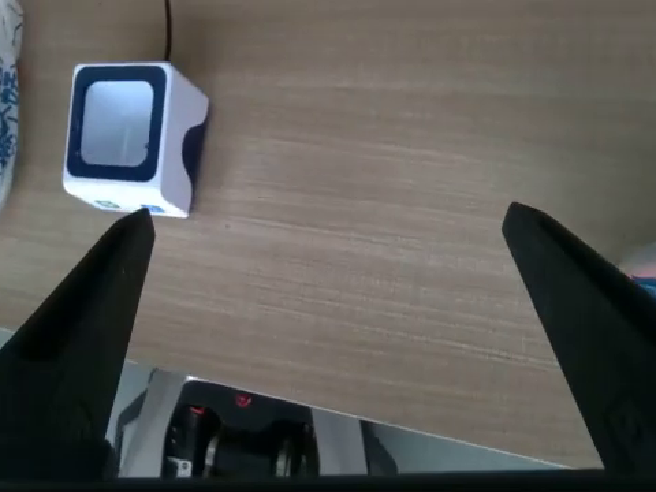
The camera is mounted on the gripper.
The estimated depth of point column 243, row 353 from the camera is 36 cm.
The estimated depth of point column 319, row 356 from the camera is 35 cm.
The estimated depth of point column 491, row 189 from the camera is 35 cm.
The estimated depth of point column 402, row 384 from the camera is 33 cm.
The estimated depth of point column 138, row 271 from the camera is 11 cm.
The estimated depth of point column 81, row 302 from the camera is 8 cm.
